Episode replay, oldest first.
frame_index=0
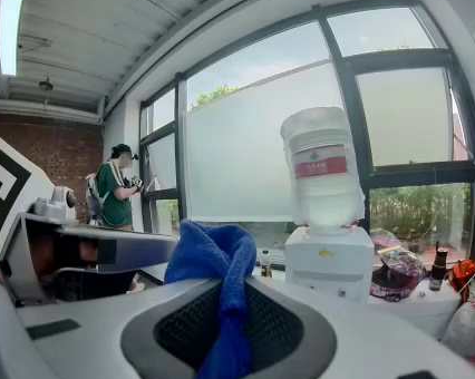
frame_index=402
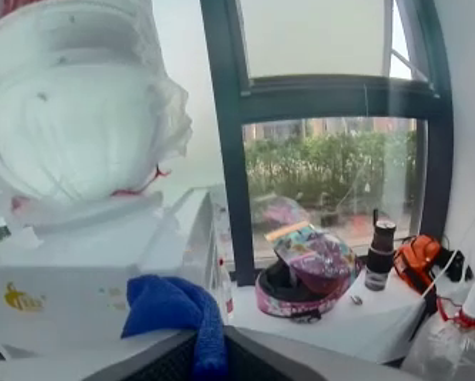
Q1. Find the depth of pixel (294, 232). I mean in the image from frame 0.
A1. Seen from the camera, pixel (294, 232) lies at a depth of 685 millimeters.

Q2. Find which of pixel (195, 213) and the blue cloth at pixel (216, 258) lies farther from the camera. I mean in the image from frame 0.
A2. Ranking pixel (195, 213) and the blue cloth at pixel (216, 258) by depth, the farther comes out as pixel (195, 213).

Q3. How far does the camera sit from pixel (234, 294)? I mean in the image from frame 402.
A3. The picture puts pixel (234, 294) at a depth of 752 millimeters.

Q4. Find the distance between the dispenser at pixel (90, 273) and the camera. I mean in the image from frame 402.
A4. The picture puts the dispenser at pixel (90, 273) at a depth of 119 millimeters.

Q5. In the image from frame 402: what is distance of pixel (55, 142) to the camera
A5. The distance between the lens and pixel (55, 142) is 152 millimeters.

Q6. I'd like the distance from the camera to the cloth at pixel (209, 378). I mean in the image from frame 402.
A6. The depth of the cloth at pixel (209, 378) is 74 millimeters.

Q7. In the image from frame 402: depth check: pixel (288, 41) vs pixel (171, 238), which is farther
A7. Comparing pixel (288, 41) with pixel (171, 238), the object at greater depth is pixel (288, 41).

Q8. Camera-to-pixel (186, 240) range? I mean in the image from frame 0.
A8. Pixel (186, 240) appears at a camera distance of 117 millimeters.

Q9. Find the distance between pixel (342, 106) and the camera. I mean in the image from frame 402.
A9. The camera is separated from pixel (342, 106) by 753 millimeters.

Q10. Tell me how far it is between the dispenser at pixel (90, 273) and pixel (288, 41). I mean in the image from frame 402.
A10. The real-world distance between the dispenser at pixel (90, 273) and pixel (288, 41) is approximately 942 millimeters.

